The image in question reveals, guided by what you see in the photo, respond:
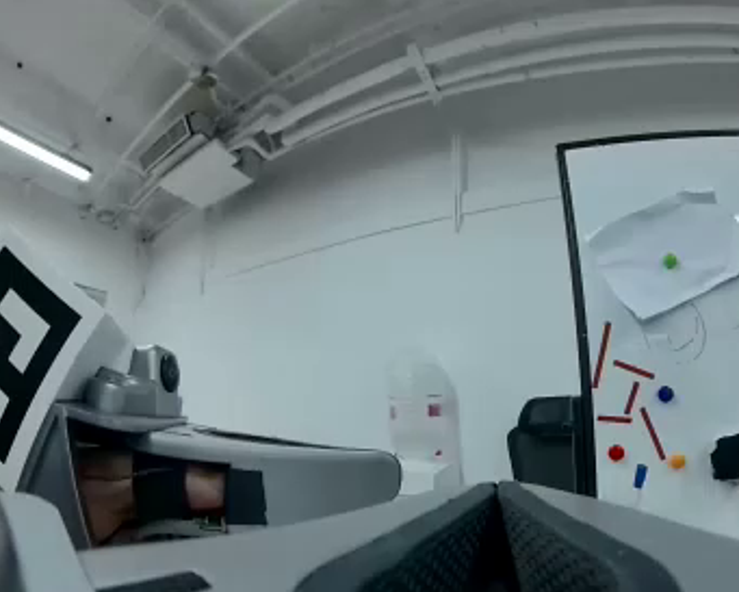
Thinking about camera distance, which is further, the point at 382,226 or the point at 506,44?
the point at 382,226

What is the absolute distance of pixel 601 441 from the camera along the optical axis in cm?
44.0

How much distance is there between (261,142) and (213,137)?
1.598 feet

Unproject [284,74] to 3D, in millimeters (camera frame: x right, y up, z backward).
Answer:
(-711, 1585, -2299)

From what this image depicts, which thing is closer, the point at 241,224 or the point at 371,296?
the point at 371,296

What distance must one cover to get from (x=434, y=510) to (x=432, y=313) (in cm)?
168.0

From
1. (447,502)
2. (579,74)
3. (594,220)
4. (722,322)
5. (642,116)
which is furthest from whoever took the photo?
(579,74)

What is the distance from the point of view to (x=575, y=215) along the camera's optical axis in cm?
57.6

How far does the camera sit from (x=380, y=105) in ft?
6.305

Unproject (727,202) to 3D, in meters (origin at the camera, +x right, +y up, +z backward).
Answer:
(0.685, 0.217, -0.384)

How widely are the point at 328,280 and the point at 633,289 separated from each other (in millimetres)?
1957

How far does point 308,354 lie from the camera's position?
2.193 m

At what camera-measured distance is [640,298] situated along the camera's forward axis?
1.479 ft

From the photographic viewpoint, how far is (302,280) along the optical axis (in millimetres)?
2429

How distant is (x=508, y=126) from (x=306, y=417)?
2.208 metres

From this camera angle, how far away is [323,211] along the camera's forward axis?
2512mm

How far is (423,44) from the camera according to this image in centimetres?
158.3

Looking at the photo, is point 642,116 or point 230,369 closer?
point 642,116

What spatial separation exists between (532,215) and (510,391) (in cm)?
92.9

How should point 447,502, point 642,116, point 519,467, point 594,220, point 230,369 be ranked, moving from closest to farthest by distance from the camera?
point 447,502
point 594,220
point 519,467
point 642,116
point 230,369

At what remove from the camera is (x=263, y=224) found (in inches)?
116.05

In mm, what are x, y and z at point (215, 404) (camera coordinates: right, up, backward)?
(-1308, -851, -2730)

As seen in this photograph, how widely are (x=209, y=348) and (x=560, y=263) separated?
2.889 m
